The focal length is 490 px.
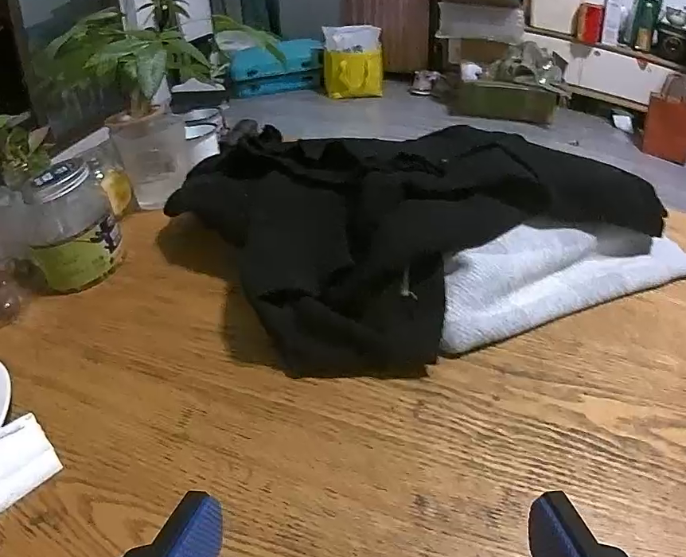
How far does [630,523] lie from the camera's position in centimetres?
25.4

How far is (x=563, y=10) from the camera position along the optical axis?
204.1 centimetres

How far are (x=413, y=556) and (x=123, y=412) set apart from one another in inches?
10.09

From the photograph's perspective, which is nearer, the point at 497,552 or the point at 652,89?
the point at 497,552

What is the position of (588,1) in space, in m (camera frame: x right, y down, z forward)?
(1.229, -1.529, 2.050)

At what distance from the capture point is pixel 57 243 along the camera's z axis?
474 mm

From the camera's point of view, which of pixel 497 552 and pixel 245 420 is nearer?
pixel 497 552

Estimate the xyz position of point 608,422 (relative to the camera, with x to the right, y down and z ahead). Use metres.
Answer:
(0.203, 0.104, 0.324)

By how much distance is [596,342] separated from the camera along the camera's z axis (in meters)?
0.392

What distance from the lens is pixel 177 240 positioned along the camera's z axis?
572mm

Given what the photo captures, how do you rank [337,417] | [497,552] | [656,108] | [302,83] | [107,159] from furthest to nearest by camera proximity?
[302,83], [656,108], [107,159], [337,417], [497,552]

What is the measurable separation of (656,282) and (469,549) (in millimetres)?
363

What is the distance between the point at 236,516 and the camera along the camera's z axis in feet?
0.944

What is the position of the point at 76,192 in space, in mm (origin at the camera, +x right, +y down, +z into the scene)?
(-286, -102, 468)

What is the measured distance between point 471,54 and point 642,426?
7.627ft

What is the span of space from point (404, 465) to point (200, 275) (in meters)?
0.305

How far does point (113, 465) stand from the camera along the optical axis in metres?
0.324

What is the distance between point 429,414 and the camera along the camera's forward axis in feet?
1.130

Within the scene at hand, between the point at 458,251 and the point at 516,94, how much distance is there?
200.3 cm

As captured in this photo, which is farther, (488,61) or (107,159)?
(488,61)

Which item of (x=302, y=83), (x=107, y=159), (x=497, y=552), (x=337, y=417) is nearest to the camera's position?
(x=497, y=552)

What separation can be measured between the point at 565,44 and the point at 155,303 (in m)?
2.459

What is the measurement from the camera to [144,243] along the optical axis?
0.578 metres
